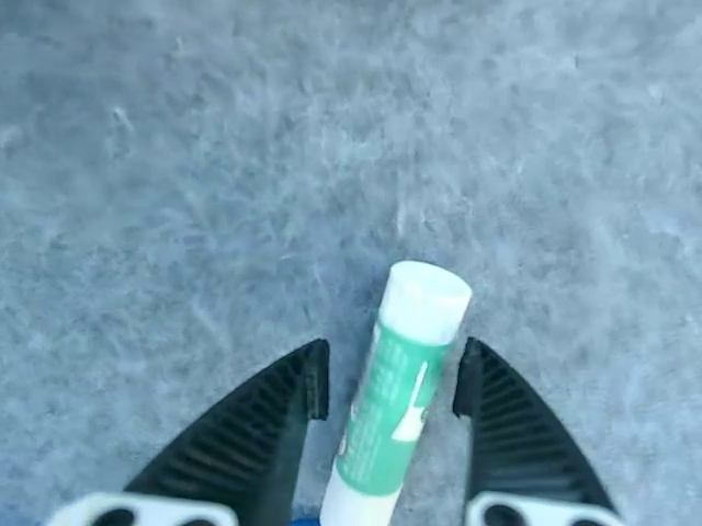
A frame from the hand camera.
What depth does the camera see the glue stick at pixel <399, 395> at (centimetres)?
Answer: 11.8 centimetres.
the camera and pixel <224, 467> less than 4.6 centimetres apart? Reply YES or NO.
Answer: NO.
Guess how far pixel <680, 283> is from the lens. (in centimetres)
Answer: 12.5 centimetres.
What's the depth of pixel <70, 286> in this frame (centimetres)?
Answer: 13.2 centimetres.
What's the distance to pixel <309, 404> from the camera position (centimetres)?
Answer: 11.4 centimetres.
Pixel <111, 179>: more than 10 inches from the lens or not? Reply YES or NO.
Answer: NO.
